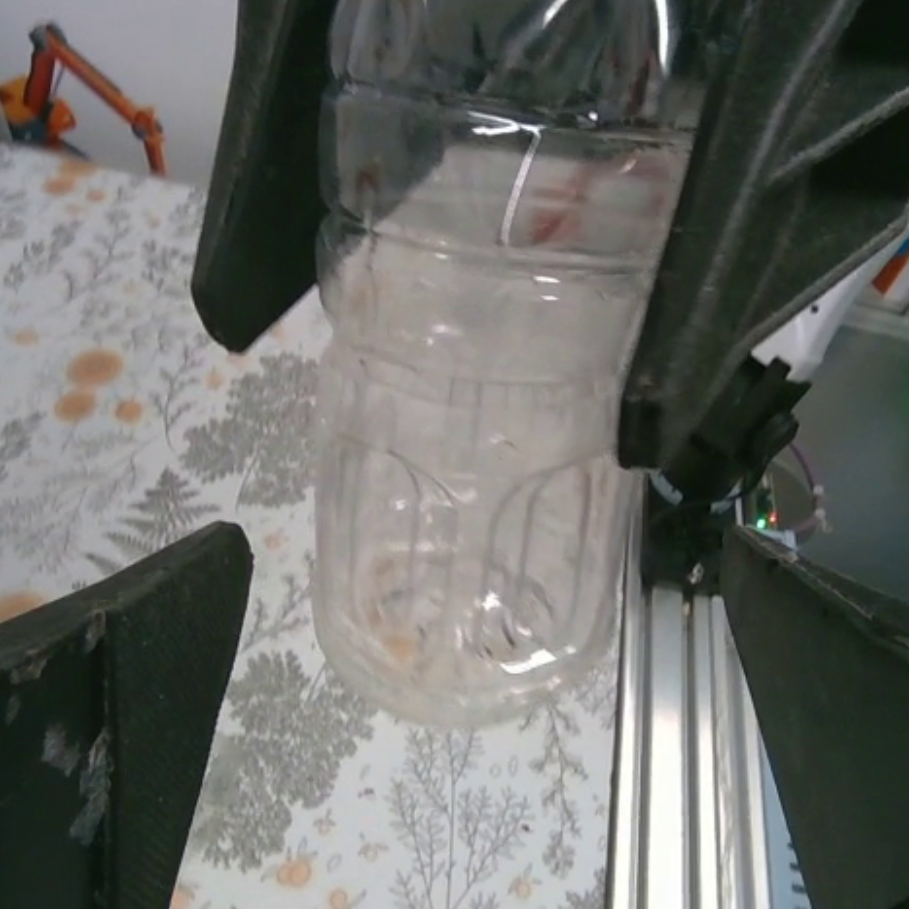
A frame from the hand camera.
> Distance of the nearly plain bottle at (507, 164) from the gripper fingertips?
0.08m.
